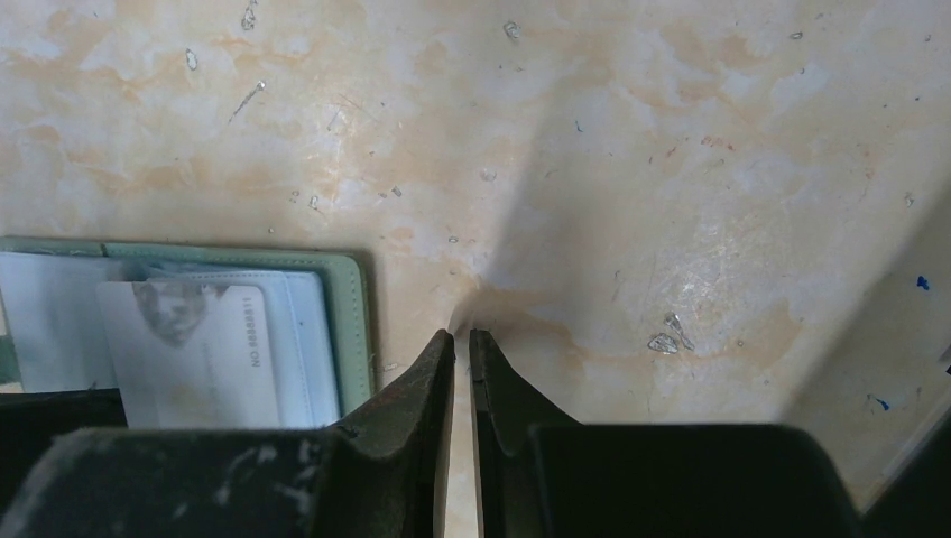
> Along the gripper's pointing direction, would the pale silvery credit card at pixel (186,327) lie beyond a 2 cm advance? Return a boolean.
false
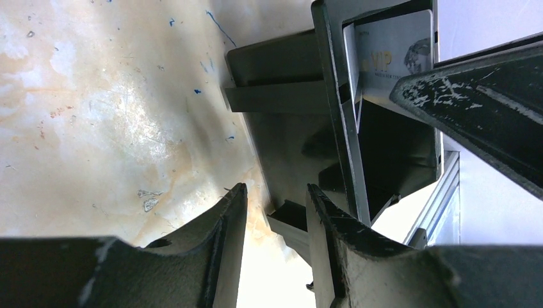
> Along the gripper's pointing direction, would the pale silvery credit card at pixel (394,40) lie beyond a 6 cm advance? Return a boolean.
true
